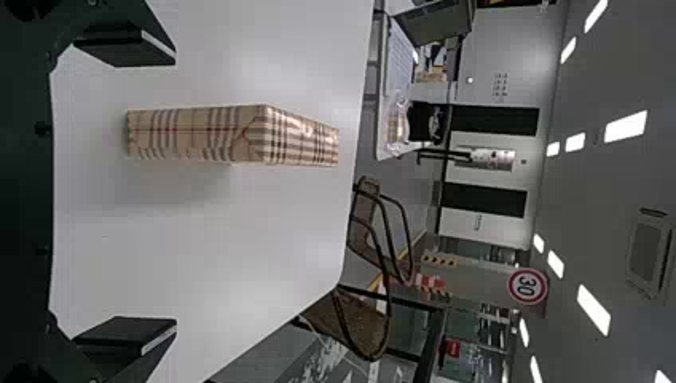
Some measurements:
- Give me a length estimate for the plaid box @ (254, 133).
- About 0.137m
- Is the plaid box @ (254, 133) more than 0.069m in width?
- No
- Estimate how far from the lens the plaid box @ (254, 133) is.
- About 0.180m
